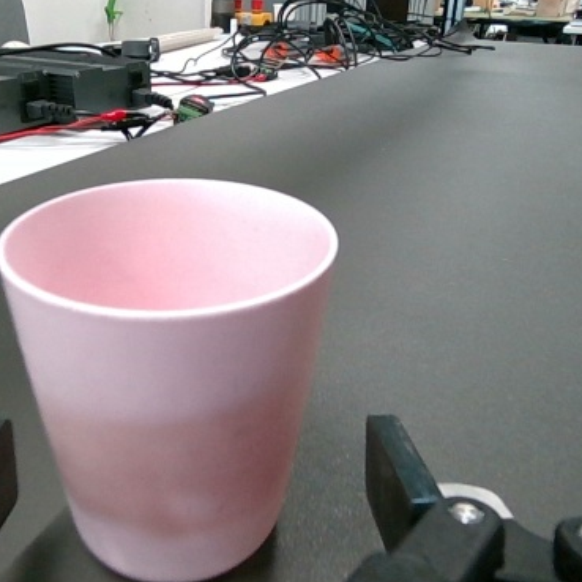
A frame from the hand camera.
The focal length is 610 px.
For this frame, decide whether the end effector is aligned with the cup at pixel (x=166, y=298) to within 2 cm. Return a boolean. false
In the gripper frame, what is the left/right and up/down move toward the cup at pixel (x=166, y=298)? 0.9 cm left, then 4.1 cm up
